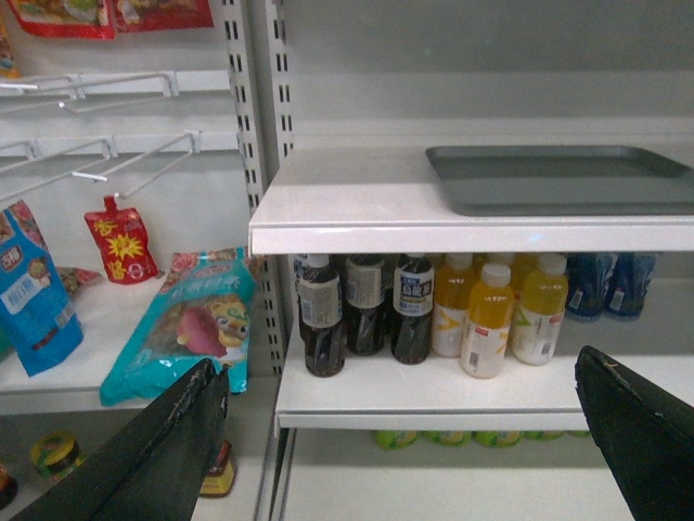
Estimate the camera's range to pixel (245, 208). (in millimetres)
Pixel (245, 208) sits about 858 millimetres away.
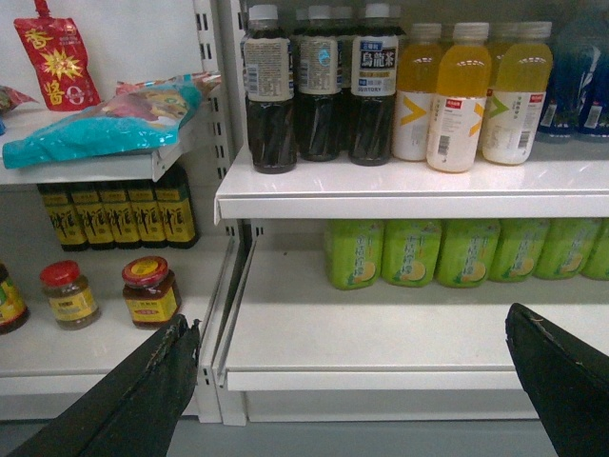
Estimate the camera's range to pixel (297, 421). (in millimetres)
Pixel (297, 421) sits about 711 millimetres away.
